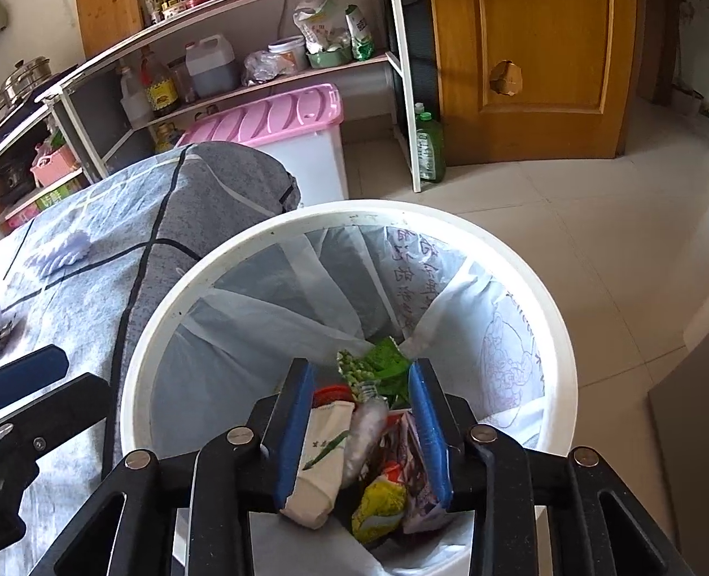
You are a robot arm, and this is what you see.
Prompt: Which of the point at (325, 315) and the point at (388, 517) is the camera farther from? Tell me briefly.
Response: Probably the point at (325, 315).

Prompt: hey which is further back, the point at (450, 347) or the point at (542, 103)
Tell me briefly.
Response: The point at (542, 103).

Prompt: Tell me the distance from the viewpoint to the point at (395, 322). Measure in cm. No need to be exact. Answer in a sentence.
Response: I'd say 30 centimetres.

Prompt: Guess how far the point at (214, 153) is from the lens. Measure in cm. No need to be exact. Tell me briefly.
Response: Maybe 38 centimetres.

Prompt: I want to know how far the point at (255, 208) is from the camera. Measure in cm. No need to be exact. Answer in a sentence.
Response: I'd estimate 41 centimetres.

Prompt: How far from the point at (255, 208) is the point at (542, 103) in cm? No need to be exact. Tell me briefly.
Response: Best guess: 105 centimetres.

